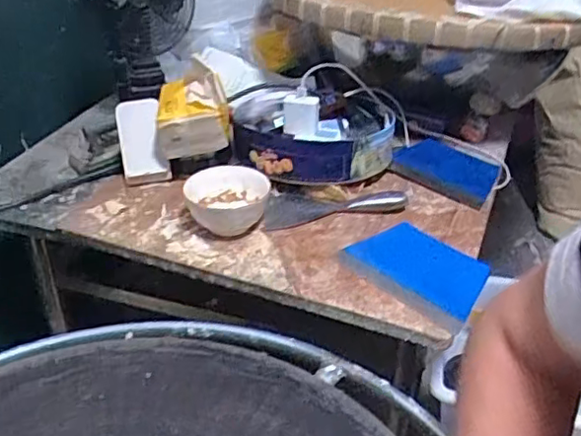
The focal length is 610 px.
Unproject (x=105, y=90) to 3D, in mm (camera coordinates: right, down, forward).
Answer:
(-378, -260, 1247)

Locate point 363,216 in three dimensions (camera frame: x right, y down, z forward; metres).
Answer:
(0.105, -0.002, 0.877)

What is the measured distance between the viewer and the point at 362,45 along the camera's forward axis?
112.5 centimetres

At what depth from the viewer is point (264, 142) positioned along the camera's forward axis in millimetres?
901

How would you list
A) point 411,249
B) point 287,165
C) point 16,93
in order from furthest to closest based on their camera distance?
point 16,93
point 287,165
point 411,249

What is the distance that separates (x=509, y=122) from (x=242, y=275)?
595mm

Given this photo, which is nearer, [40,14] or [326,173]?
[326,173]

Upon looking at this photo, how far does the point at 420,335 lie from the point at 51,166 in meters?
0.71

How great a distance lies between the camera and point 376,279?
76.5 centimetres

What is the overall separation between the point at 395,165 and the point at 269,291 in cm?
34.1

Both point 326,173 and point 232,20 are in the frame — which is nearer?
point 326,173

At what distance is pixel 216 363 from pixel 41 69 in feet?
2.56

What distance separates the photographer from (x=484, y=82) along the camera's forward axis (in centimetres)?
109.1

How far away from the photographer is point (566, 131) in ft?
5.28

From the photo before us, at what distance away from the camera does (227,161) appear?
93.0cm

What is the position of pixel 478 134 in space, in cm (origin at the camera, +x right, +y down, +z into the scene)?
(32.6, -14.4, 106.0)

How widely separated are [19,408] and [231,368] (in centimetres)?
20.5

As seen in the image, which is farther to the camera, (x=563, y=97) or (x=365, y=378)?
(x=563, y=97)

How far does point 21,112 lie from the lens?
1.19 m

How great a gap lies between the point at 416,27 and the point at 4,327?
0.94m

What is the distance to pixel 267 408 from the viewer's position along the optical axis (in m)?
0.59

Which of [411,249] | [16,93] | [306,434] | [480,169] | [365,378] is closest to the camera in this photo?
[306,434]

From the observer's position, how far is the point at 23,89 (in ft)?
3.82
